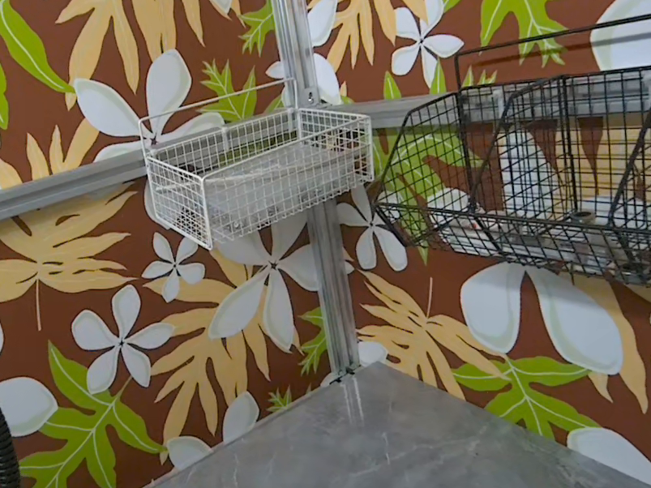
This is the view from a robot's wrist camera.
Question: Depth of pixel [166, 227] from the viewer?
Answer: Approx. 71.9 cm.

Question: Length of the straight line joining pixel [70, 261] and pixel [426, 168]?
Answer: Approx. 46.7 cm.

Question: If you measured from the camera, would pixel [195, 397] or pixel [633, 340] be closer?
Answer: Pixel [633, 340].

Question: Could you figure out which of pixel [246, 331] and pixel [29, 186] is farther away?
Answer: Pixel [246, 331].

Question: For this image, determine the depth of pixel [426, 168].
Answer: Approx. 73.5 cm.

